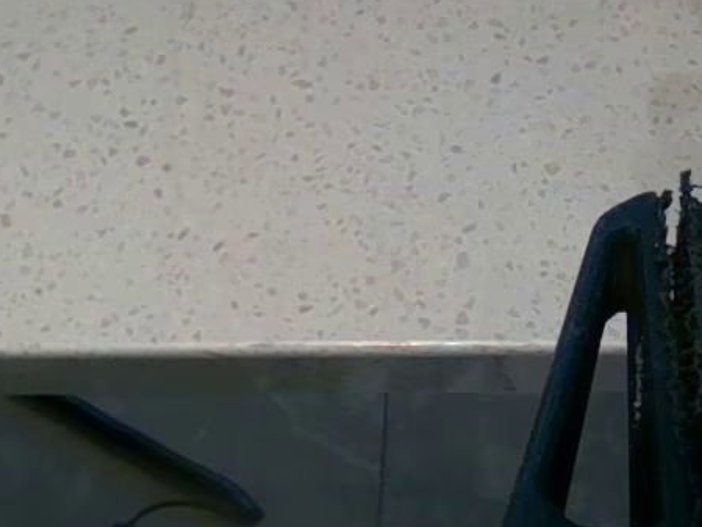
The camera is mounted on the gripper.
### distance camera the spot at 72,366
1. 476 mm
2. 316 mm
2

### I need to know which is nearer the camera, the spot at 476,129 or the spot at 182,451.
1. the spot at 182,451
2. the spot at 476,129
2

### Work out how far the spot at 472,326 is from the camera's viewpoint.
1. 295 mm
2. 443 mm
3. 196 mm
1

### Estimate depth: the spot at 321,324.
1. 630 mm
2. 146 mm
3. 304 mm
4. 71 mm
3

